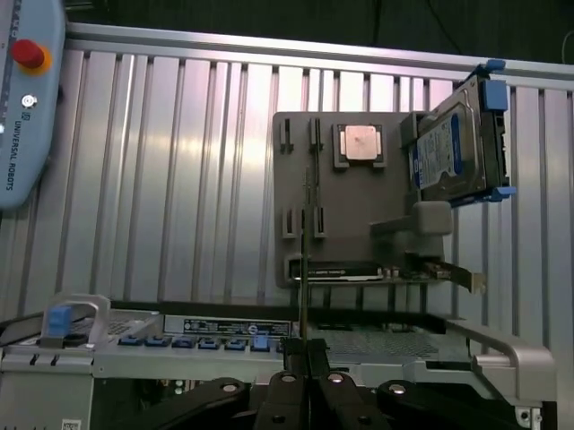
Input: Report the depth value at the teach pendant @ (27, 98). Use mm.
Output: 402
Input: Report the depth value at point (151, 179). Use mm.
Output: 430
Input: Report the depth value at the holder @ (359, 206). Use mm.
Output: 432
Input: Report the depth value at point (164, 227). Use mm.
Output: 425
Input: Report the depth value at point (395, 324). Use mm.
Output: 405
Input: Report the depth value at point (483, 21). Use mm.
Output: 1424
